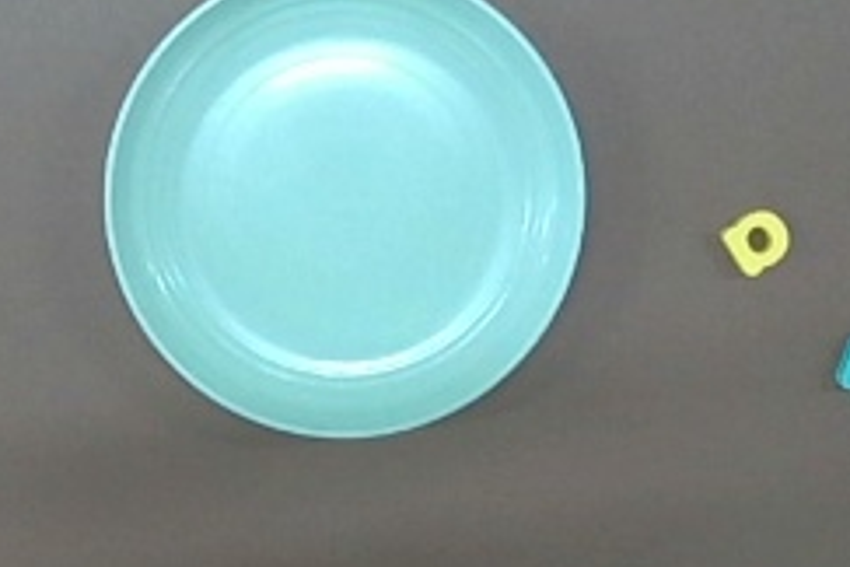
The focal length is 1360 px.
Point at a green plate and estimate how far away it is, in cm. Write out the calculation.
Pixel: (341, 166)
Opposite edges: (106, 197), (582, 197)
Span in the image = 582 - 106 = 476 px
True span ≈ 19.6 cm
Distance = focal length · true span / span in the image = 1360 · 19.6 / 476 = 56.0 cm
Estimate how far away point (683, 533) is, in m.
0.610
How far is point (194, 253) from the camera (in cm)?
57.7
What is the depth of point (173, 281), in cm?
57.4
